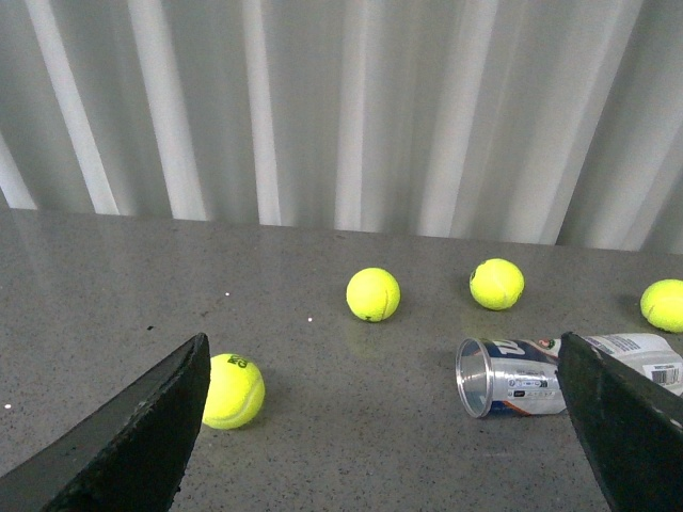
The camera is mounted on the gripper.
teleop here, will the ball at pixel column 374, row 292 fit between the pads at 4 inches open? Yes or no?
yes

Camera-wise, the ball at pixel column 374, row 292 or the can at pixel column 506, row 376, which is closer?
can

